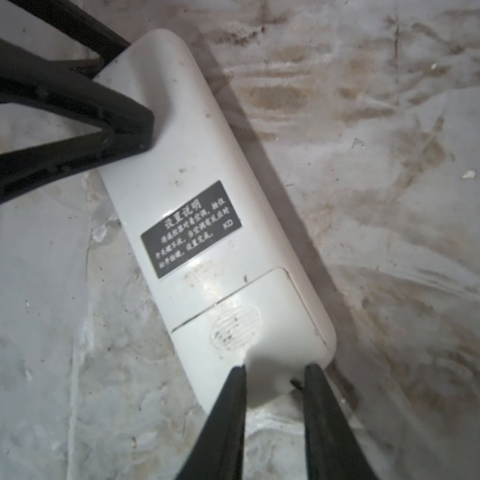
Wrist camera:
Image vertical correction to aim the jaws at the white battery cover at (x=255, y=312) ... Up
the white battery cover at (x=255, y=312) lateral offset from jaws ... Left 0.005 m
the oblong white plastic remote control at (x=206, y=155) left/right from fingers ... Left 0.022 m
